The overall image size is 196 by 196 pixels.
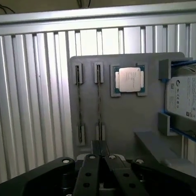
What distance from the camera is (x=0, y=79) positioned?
295 mm

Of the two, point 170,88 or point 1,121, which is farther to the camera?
point 1,121

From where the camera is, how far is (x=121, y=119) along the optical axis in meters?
0.305

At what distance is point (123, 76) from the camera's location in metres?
0.283

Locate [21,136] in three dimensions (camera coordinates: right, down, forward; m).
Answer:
(-0.152, 0.076, 0.308)

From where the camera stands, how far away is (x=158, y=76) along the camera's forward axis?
0.982 feet

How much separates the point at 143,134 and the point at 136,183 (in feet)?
0.736

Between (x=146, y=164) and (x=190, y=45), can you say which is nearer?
(x=146, y=164)

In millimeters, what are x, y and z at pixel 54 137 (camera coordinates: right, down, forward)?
(-87, 79, 311)

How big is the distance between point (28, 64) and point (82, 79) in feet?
0.354

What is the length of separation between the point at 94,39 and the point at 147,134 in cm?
19.6

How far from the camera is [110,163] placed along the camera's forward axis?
103mm

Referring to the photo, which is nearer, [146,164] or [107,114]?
[146,164]

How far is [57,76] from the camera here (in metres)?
0.300

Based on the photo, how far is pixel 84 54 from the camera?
29.7 cm

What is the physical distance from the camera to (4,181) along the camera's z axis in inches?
12.42

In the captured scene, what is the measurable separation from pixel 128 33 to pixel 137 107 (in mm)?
135
